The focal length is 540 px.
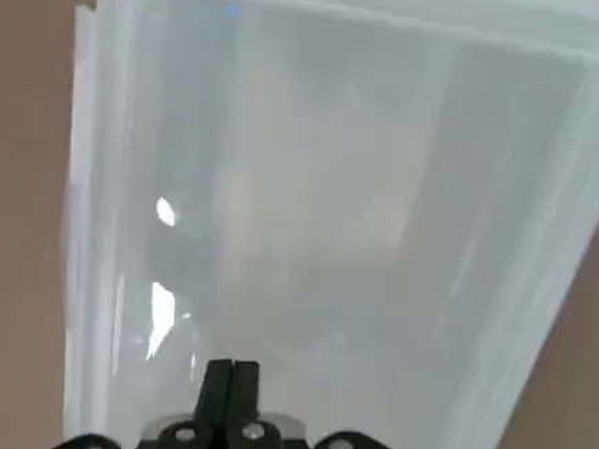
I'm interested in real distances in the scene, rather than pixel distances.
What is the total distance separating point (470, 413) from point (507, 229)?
3.26 inches

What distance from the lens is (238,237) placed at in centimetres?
28.1

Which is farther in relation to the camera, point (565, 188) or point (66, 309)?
point (66, 309)

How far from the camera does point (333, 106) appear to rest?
0.255 m

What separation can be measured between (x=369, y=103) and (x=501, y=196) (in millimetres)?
74

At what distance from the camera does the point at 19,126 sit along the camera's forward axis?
260 millimetres

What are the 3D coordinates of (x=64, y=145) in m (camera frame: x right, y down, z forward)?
(-0.121, -0.041, 0.266)

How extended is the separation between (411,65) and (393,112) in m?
0.023

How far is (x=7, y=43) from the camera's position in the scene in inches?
9.55

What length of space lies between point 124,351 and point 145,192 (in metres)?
0.094

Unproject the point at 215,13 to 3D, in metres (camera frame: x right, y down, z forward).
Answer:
(-0.037, -0.094, 0.229)

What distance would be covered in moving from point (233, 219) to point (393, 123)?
0.094 meters

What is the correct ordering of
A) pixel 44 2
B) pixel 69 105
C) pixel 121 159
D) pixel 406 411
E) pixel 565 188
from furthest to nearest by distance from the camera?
pixel 406 411
pixel 69 105
pixel 44 2
pixel 565 188
pixel 121 159

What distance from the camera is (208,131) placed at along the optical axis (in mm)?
256

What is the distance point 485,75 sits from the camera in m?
0.241

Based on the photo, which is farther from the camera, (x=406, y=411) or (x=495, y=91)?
(x=406, y=411)

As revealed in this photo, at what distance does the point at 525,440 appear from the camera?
0.372 metres

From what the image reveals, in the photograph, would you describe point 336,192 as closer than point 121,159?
No

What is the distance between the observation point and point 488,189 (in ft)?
0.838

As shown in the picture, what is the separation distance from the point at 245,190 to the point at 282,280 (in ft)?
0.183

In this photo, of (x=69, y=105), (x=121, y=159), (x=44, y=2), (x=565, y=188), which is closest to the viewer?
(x=121, y=159)

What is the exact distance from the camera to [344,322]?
1.004 feet

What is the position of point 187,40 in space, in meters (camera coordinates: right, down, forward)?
(-0.050, -0.083, 0.233)
